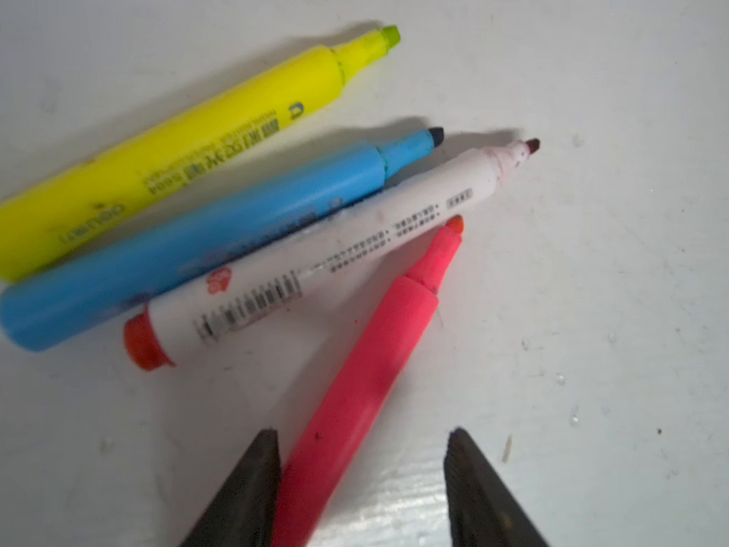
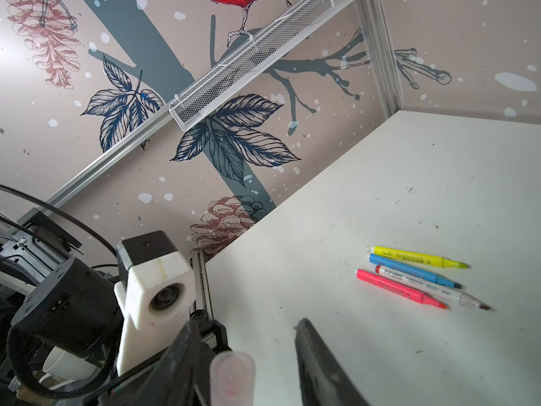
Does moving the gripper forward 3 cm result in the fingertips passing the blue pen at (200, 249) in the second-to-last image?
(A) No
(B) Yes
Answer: B
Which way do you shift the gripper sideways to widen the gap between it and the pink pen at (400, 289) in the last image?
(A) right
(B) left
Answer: B
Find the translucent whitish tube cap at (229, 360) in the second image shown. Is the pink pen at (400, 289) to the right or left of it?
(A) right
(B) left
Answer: A
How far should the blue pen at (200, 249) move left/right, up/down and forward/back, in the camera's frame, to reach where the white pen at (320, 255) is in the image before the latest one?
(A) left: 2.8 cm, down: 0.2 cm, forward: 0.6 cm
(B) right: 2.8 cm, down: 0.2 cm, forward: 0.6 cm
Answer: B
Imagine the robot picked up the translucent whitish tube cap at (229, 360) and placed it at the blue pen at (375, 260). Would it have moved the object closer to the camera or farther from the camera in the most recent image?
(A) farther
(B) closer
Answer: A
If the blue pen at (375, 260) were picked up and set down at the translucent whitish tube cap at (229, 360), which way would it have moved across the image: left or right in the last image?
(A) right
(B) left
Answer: B
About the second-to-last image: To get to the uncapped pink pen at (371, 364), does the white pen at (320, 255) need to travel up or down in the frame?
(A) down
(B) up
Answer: A
